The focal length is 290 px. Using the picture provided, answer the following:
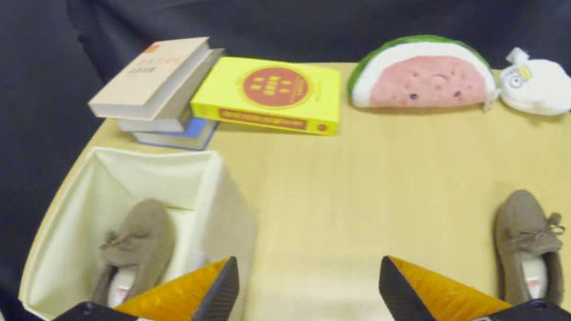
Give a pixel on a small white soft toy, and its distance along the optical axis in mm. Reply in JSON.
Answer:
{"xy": [539, 85], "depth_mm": 409}

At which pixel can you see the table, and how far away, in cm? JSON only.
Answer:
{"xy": [363, 184], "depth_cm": 43.0}

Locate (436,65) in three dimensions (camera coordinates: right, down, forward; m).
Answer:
(0.272, -0.195, 0.449)

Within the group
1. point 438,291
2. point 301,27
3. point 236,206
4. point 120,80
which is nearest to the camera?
point 438,291

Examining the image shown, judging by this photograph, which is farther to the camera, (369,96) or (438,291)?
(369,96)

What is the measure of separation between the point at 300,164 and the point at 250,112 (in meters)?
0.14

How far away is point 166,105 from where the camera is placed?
0.50 m

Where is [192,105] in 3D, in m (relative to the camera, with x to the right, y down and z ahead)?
(-0.172, -0.111, 0.510)

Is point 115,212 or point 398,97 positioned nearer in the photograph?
point 115,212

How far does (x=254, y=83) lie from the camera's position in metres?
0.54

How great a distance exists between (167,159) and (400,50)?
0.44 metres

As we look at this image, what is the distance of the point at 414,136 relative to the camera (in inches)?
19.29

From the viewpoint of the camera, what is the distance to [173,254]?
36.4cm

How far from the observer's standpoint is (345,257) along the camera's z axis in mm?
354

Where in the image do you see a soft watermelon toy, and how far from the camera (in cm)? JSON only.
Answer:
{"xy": [422, 74], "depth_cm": 45.8}

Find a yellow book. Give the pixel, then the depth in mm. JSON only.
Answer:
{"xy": [271, 94], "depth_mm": 521}

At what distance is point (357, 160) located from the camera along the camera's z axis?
1.525ft

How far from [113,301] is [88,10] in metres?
0.99

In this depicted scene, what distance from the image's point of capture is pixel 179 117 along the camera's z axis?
49.8 centimetres

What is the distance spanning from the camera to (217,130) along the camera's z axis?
0.55 metres

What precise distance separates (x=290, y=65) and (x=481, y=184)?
45.9 centimetres
